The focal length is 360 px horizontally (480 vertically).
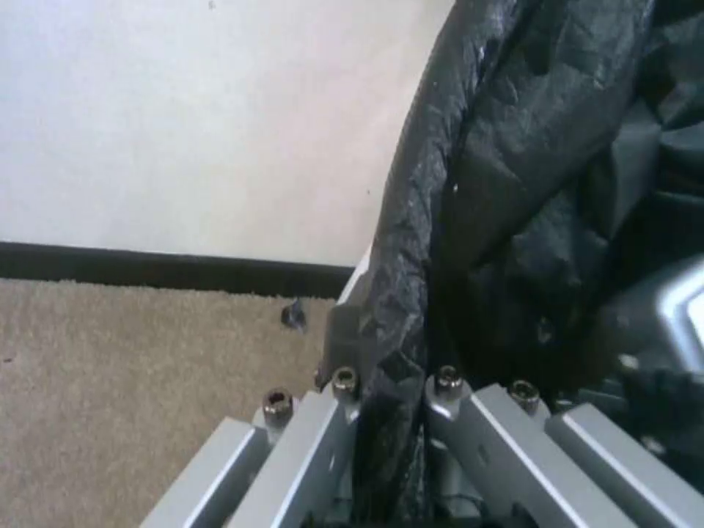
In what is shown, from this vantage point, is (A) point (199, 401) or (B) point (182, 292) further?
(B) point (182, 292)

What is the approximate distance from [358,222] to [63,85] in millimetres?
374

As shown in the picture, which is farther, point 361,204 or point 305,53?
point 361,204

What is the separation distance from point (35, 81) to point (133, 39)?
0.401 feet

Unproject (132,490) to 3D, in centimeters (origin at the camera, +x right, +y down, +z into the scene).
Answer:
(-25.8, 19.9, 41.8)

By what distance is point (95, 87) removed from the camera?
1.296 ft

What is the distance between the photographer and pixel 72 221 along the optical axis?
499 millimetres

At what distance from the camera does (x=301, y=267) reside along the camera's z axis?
57.2 cm

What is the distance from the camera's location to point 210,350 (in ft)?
1.73

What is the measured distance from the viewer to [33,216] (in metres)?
0.49

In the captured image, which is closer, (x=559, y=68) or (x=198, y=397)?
(x=559, y=68)

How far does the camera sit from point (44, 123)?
1.365ft

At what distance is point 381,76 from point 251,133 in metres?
0.17

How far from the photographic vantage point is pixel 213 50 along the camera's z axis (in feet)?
1.25

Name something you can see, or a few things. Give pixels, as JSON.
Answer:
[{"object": "trash bin", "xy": [356, 282]}]

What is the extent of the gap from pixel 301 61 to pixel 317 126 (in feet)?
0.20

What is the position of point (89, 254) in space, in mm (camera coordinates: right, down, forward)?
(-388, -14, 528)

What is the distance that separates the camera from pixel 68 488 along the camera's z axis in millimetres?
411
